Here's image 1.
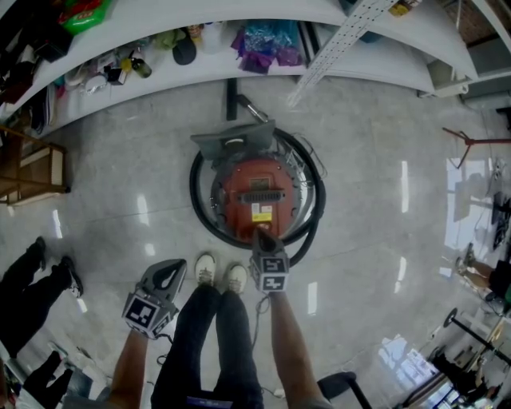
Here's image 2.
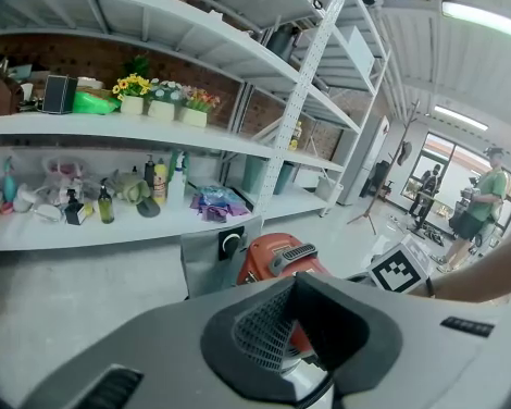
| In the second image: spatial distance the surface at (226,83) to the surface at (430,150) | 5.64 metres |
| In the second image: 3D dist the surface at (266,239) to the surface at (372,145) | 2.36 metres |
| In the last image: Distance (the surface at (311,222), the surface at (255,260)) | 1.36 metres |
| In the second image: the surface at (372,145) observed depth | 1.87 metres |
